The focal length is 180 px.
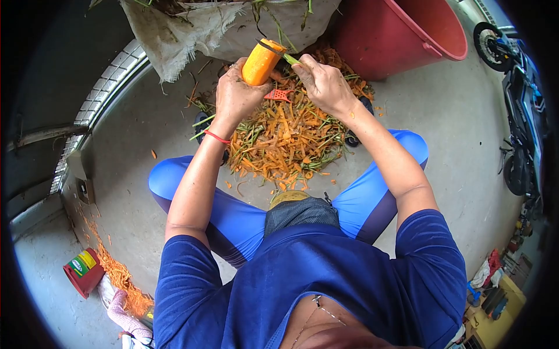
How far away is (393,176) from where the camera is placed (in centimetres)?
28.8

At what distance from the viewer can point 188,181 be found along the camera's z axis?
10.83 inches

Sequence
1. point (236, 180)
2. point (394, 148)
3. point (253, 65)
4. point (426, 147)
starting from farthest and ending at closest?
1. point (236, 180)
2. point (426, 147)
3. point (394, 148)
4. point (253, 65)

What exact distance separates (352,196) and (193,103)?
30.71 inches

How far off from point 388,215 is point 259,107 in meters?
0.611

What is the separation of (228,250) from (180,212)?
0.602 feet

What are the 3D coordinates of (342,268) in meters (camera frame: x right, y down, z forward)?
(0.080, 0.122, 0.201)

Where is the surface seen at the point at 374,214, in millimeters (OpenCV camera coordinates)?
(228, 96, 384)

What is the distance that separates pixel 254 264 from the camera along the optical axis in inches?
9.62

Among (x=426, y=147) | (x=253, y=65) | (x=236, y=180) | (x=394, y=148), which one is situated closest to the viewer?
(x=253, y=65)

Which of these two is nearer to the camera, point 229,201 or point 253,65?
point 253,65

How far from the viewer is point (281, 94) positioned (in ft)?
2.142

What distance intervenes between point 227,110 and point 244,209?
25.6 centimetres

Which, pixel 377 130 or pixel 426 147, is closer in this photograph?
pixel 377 130

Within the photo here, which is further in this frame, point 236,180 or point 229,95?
point 236,180

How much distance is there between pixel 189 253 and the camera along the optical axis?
0.706 feet

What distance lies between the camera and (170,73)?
0.398m

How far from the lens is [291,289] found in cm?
19.5

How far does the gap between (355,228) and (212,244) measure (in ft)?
1.176

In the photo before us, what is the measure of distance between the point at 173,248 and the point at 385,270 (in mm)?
296

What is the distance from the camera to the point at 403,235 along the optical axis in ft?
0.729

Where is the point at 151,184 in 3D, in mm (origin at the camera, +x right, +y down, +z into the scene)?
(-277, 20, 313)

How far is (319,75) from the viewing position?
0.240m
